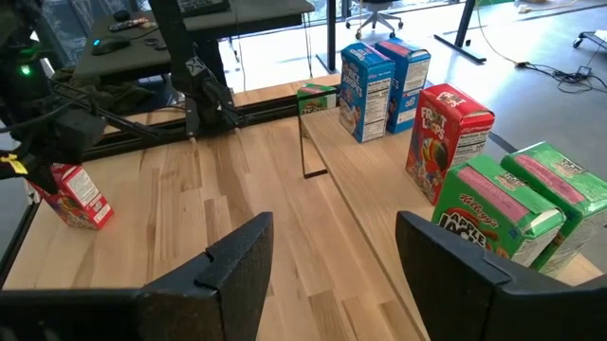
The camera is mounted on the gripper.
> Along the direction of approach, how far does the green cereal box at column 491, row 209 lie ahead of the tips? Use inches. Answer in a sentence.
Ignoring sideways offset, the green cereal box at column 491, row 209 is ahead of the fingertips along the approach axis by 3.9 inches.
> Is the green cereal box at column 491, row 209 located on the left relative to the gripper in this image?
no
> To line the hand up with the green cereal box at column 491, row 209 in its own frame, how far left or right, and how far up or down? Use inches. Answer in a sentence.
The sideways and vertical offset from the gripper's axis to the green cereal box at column 491, row 209 is 4.7 inches right and 1.9 inches down.
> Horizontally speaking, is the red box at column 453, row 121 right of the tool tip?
yes
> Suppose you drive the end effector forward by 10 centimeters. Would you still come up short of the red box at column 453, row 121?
yes
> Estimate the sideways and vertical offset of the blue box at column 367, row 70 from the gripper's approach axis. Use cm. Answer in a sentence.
The sideways and vertical offset from the gripper's axis to the blue box at column 367, row 70 is 6.3 centimeters right and 3.8 centimeters up.
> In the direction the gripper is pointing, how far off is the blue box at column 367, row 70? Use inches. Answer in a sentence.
Projected onto the approach axis, the distance from the fingertips to the blue box at column 367, row 70 comes to 12.3 inches.
